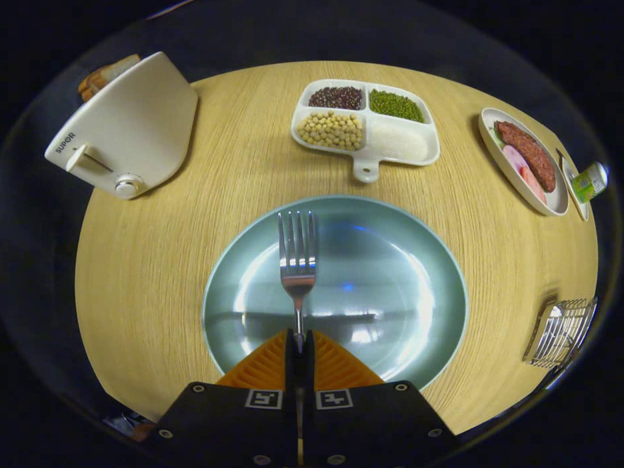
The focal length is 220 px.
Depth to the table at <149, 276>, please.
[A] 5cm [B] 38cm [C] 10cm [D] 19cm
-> [D]
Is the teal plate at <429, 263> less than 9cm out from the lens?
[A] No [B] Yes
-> [A]
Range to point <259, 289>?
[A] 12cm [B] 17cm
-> [B]
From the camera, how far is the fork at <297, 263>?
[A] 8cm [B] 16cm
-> [B]
